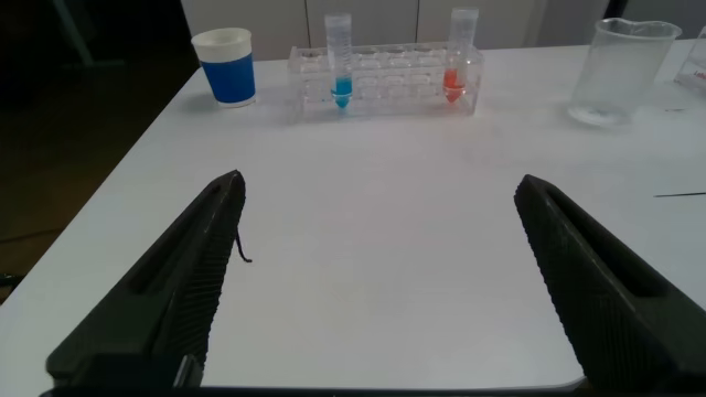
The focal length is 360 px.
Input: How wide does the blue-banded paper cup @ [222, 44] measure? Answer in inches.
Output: That'd be about 2.5 in.
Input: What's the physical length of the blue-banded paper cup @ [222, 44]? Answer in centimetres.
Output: It's about 10.3 cm long.
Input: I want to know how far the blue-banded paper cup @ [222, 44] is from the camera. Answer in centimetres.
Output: 44.1 cm.
